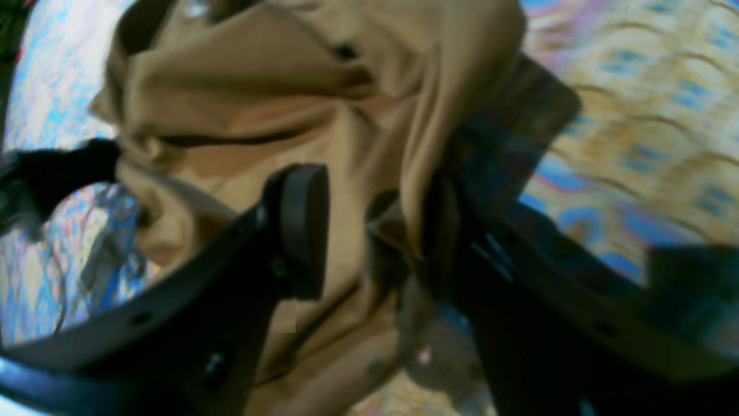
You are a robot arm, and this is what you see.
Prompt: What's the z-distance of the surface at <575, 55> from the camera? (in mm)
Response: 136 millimetres

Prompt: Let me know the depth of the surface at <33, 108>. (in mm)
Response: 488 millimetres

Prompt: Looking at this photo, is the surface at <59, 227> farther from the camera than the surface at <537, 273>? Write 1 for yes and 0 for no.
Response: 1

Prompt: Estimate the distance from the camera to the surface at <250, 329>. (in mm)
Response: 80 millimetres

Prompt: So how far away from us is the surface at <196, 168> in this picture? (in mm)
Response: 217 millimetres

